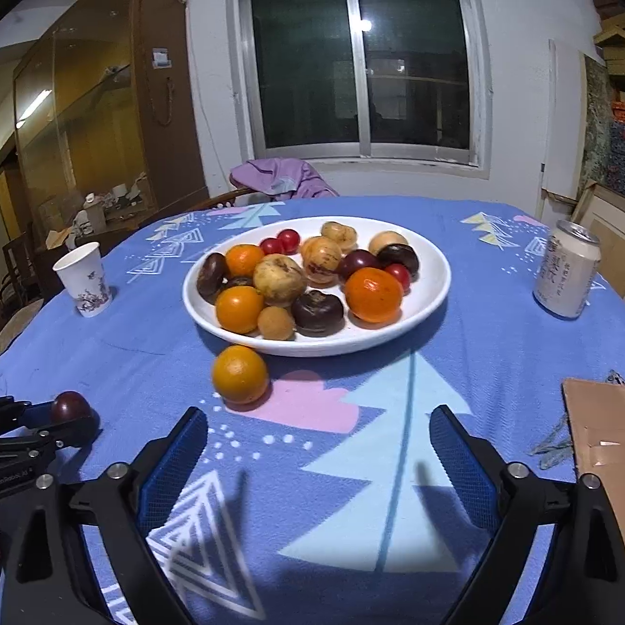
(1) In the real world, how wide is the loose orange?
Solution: 3.8 cm
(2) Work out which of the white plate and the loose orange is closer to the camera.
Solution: the loose orange
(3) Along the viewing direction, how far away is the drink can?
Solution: 20.8 cm
